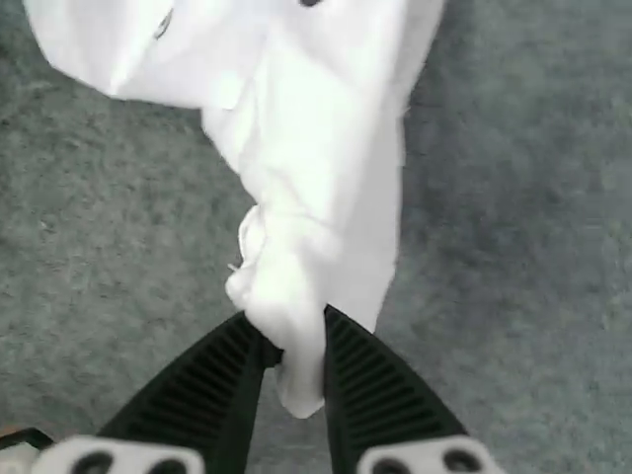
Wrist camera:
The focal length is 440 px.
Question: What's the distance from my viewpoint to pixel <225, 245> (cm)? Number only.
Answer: 24.9

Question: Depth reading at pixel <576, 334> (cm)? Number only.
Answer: 30.2

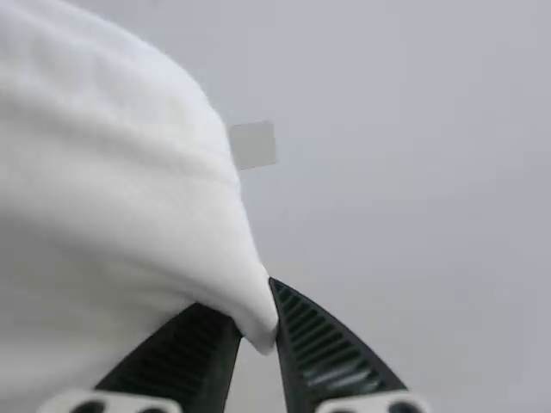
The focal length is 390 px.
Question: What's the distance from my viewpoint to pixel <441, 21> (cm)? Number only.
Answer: 50.7

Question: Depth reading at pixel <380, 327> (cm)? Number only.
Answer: 50.0

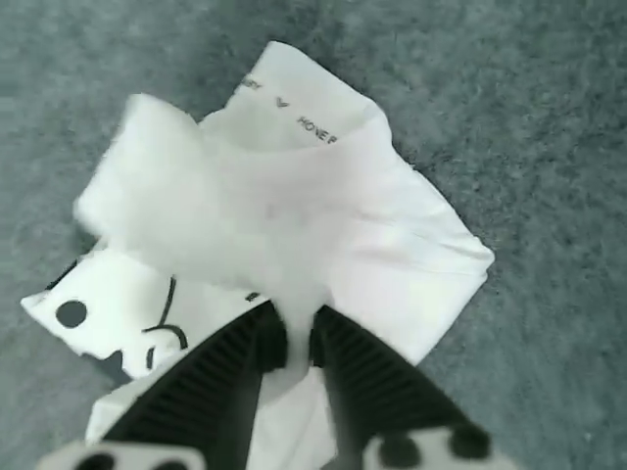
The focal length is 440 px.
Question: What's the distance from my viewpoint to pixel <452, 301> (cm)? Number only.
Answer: 17.6

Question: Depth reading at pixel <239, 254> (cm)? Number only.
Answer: 15.1

